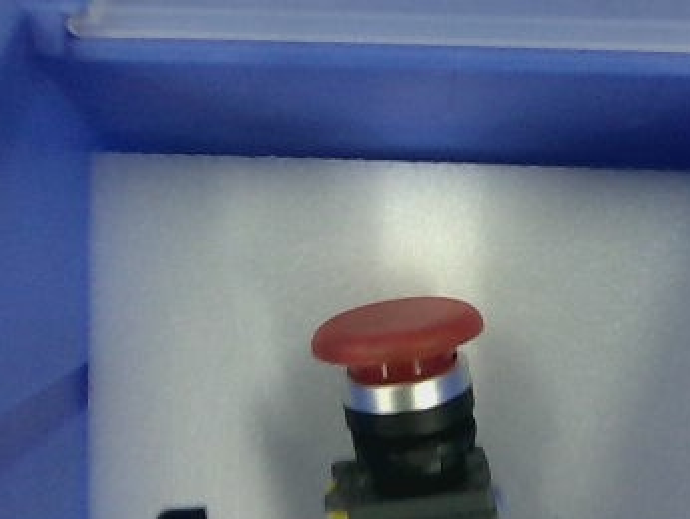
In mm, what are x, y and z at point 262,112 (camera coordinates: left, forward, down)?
(19, 209, -33)

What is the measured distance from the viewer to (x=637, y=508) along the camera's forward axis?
22.9 cm

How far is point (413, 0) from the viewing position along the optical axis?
0.192m

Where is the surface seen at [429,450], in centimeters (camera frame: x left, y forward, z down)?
(-1.8, 20.3, 4.1)

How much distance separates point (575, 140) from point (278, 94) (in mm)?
69

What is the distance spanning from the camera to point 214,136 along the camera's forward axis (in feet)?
0.726

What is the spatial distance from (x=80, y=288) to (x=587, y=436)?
0.127 metres

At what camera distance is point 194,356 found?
0.232m

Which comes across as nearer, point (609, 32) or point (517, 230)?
point (609, 32)

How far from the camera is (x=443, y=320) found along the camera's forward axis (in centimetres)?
21.0

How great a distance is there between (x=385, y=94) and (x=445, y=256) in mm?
47

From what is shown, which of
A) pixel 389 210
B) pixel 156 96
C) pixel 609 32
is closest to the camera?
pixel 609 32

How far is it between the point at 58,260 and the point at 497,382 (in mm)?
106

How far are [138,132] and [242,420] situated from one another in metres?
0.074

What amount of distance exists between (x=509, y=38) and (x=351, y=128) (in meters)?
0.046

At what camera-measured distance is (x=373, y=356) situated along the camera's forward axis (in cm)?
20.0

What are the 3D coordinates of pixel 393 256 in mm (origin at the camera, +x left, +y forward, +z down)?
(-12, 227, -1)

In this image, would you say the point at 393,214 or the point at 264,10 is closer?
the point at 264,10

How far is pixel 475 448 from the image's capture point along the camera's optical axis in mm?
213

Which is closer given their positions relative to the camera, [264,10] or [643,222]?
[264,10]

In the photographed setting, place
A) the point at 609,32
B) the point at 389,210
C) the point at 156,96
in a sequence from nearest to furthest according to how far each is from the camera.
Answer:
the point at 609,32 < the point at 156,96 < the point at 389,210

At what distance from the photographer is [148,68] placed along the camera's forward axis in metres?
0.195

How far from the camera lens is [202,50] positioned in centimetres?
19.0
